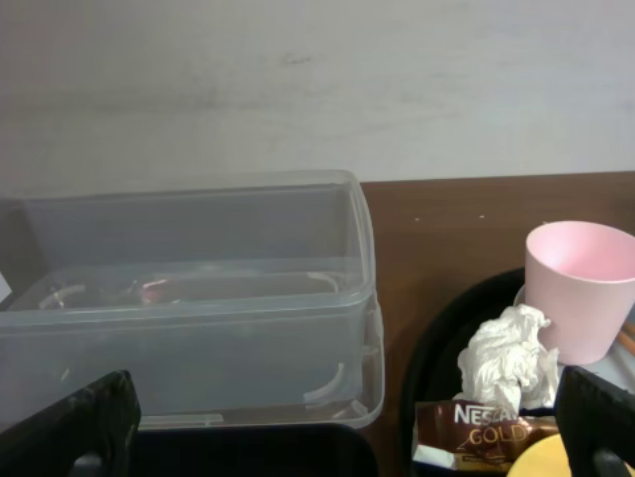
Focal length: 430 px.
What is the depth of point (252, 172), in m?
0.617
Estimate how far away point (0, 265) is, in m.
0.364
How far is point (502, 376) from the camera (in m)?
0.261
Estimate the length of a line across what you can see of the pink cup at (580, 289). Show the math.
Physical size ≈ 7.1 cm
Endpoints: (526, 260), (626, 315)
Size in the image = √((626 - 526)² + (315 - 260)²) = 114 px
